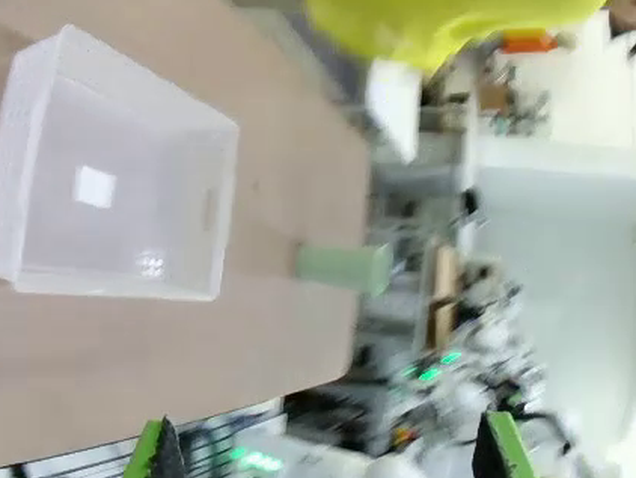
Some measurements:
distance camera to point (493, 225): 4.786 m.
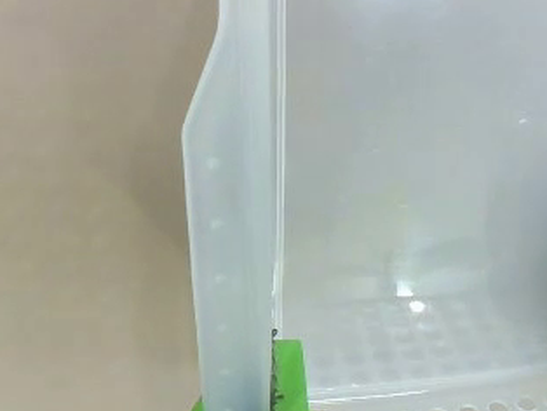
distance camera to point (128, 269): 0.225 m.
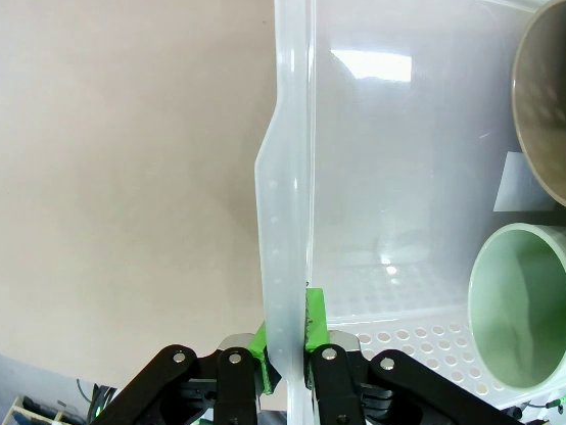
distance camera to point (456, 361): 0.195 m.
